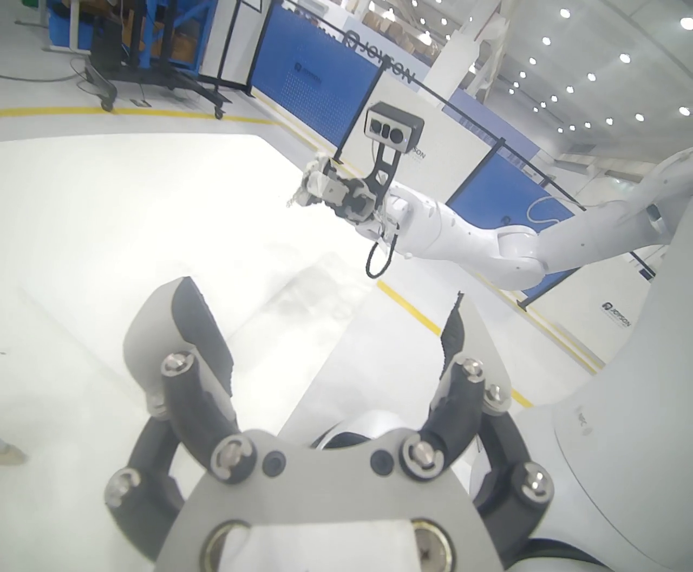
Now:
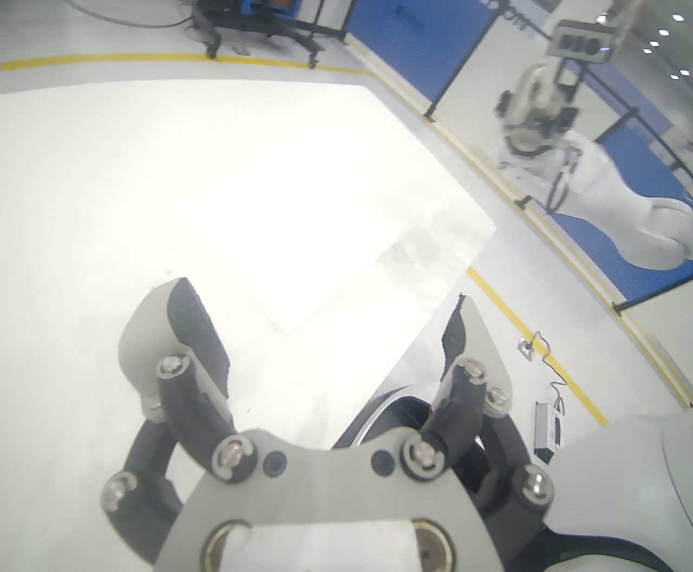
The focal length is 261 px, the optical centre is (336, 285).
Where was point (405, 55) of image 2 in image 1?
[308, 107]
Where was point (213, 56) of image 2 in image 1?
[109, 109]
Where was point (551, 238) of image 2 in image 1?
hidden
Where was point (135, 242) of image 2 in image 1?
out of view
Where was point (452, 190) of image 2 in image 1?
[348, 225]
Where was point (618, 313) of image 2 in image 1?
[523, 308]
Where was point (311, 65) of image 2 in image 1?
[217, 115]
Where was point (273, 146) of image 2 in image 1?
[145, 199]
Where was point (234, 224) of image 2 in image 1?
[88, 288]
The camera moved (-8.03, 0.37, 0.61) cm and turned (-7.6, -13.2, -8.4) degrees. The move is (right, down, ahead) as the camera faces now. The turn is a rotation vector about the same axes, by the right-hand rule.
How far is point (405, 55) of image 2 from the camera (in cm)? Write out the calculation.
Same point in image 1: (308, 107)
Lens distortion: too large to triangulate
Depth ≈ 287.3 cm
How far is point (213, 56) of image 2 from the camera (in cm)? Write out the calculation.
Same point in image 1: (109, 109)
Lens distortion: too large to triangulate
Depth ≈ 174.5 cm
